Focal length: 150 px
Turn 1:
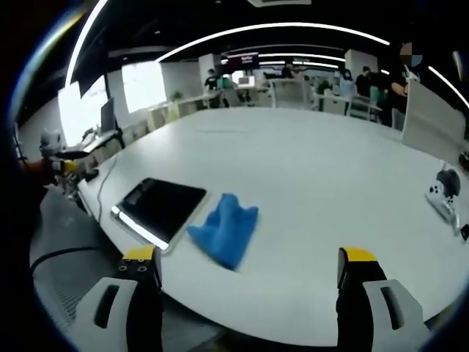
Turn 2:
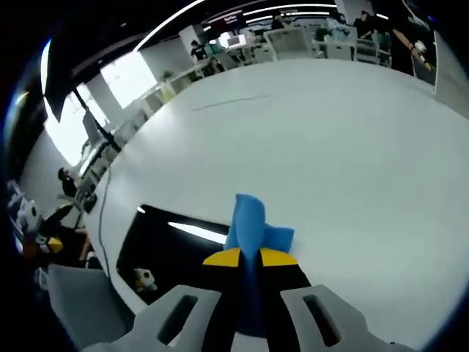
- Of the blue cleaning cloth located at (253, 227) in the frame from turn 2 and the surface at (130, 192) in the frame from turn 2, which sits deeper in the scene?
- the surface at (130, 192) in the frame from turn 2
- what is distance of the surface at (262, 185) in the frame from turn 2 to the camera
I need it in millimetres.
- 211 mm
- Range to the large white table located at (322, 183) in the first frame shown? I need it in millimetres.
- 303 mm
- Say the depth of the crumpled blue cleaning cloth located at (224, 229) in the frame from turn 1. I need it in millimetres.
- 212 mm
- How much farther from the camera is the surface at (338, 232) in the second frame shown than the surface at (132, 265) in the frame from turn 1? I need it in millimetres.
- 72 mm
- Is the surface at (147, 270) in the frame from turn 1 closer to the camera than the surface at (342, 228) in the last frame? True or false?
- true
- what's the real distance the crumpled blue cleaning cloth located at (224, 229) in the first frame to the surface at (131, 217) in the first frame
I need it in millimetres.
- 220 mm
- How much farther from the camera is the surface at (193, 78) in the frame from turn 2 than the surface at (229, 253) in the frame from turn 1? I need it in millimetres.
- 3369 mm
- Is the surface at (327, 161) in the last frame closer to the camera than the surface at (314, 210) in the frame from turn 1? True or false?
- true
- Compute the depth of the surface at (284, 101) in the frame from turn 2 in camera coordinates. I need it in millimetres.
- 342 mm
